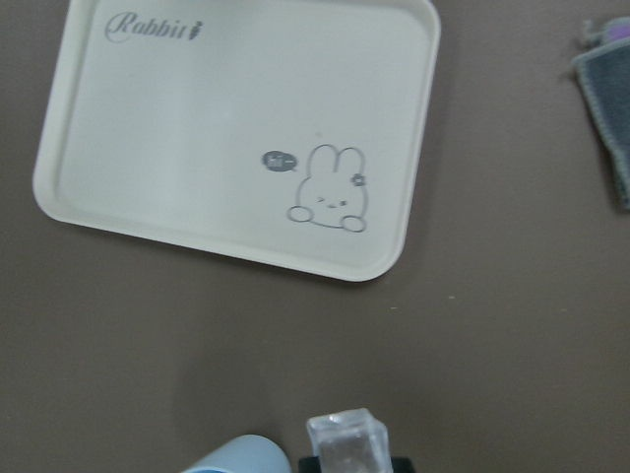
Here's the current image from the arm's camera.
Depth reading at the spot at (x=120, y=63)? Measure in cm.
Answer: 38.1 cm.
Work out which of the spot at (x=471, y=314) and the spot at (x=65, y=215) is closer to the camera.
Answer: The spot at (x=471, y=314).
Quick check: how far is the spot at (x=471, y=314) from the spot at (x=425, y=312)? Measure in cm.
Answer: 3.1 cm.
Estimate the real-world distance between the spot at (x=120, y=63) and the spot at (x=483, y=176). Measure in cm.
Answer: 30.6 cm.
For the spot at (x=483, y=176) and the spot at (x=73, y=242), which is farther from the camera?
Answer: The spot at (x=73, y=242).
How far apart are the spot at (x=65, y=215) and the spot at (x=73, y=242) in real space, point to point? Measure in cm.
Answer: 2.3 cm.
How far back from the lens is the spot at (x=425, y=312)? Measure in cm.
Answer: 32.4 cm.
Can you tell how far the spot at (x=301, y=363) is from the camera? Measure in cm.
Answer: 33.6 cm.
